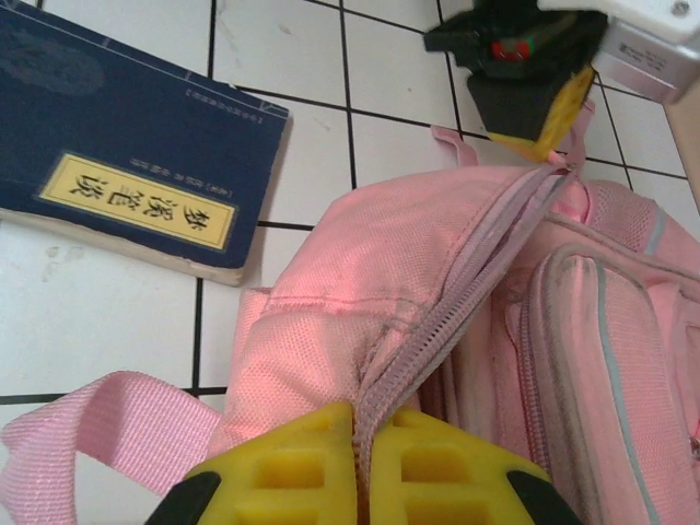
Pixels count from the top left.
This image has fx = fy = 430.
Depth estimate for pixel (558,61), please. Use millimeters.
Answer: 218
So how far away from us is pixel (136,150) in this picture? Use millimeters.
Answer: 246
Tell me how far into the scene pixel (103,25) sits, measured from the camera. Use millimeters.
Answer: 271
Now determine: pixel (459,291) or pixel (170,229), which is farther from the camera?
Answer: pixel (170,229)
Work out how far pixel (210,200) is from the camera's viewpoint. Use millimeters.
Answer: 252
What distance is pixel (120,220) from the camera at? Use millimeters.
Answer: 226
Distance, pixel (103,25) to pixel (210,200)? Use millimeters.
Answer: 138
